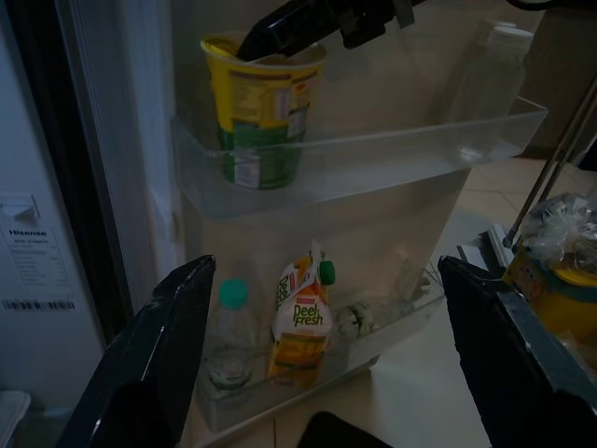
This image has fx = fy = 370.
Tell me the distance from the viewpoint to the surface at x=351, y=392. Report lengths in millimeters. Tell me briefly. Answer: 865 millimetres.
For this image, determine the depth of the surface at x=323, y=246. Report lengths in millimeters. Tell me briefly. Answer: Estimated at 506 millimetres.
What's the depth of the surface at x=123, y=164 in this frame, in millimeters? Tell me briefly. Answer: 308 millimetres, roughly.
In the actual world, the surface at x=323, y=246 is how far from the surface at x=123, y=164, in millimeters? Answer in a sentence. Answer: The distance is about 275 millimetres.
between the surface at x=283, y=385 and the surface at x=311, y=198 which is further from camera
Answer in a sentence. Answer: The surface at x=283, y=385 is the more distant one.
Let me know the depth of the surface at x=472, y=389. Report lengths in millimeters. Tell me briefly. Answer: Maybe 88 millimetres.
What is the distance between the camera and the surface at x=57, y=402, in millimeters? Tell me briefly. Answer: 474 millimetres from the camera.
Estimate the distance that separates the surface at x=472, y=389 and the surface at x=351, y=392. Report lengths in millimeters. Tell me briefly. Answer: Around 851 millimetres, point to point.
